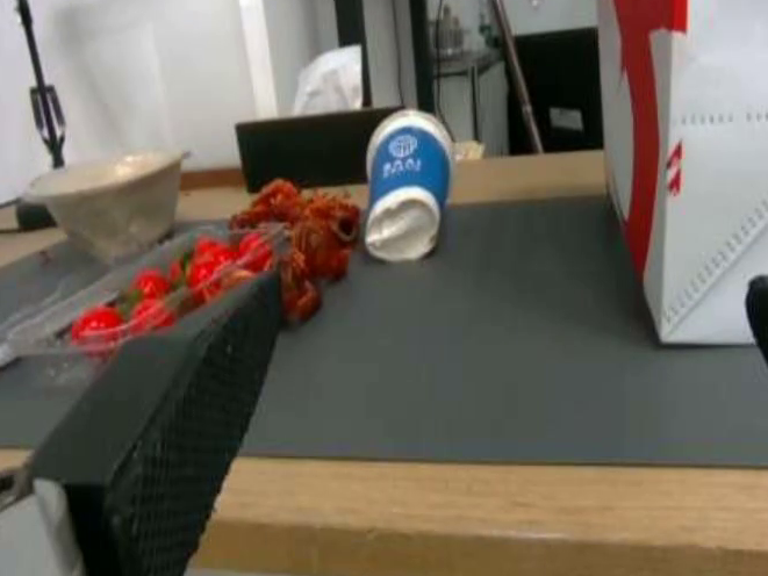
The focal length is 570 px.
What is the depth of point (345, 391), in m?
0.322
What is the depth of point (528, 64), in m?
2.892
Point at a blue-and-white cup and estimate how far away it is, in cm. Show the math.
Position in the image: (410, 143)
Edges: (370, 184), (449, 187)
Apparent size = sqrt((449 - 370)^2 + (187 - 184)^2) = 79 px
Physical size: about 7.3 cm
Distance = focal length * physical size / apparent size = 570 * 7.3 / 79 = 52.7 cm
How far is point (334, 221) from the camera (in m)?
0.551
